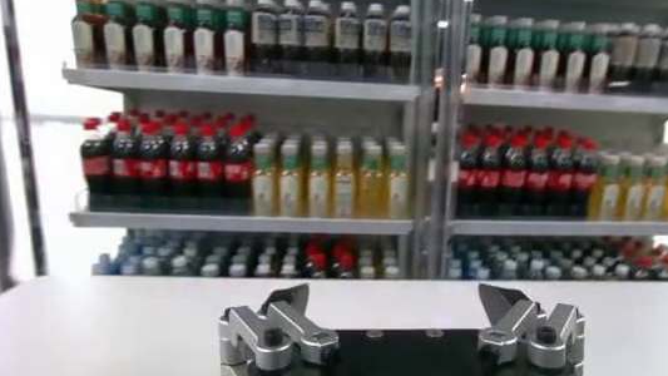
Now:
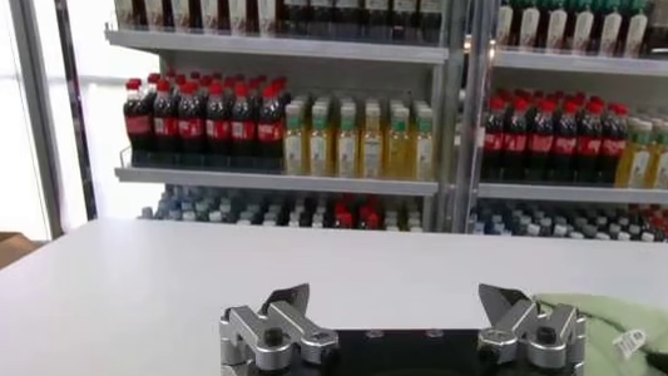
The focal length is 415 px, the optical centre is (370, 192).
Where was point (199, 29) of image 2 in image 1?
[164, 67]
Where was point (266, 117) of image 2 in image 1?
[233, 156]
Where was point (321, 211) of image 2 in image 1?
[293, 252]
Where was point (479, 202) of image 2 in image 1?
[454, 238]
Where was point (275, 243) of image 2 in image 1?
[238, 297]
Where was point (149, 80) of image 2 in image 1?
[110, 120]
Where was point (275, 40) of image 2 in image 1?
[243, 79]
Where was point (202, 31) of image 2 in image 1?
[166, 70]
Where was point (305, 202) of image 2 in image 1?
[276, 243]
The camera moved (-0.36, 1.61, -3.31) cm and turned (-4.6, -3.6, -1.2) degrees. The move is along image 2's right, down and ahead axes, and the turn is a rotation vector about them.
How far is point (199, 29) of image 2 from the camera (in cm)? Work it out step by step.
Match in image 1: (164, 67)
Lens distortion: small
Without the rotation = (164, 67) rotated by (4.6, 3.6, 1.2) degrees = (193, 30)
Disparity in x = 193 − 199 = -6 px, too small to triangulate
Depth ≈ 109.0 cm
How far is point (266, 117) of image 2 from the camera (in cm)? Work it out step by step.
Match in image 1: (233, 156)
Lens distortion: small
Without the rotation = (233, 156) rotated by (4.6, 3.6, 1.2) degrees = (261, 121)
Disparity in x = 261 − 266 = -5 px, too small to triangulate
Depth ≈ 111.0 cm
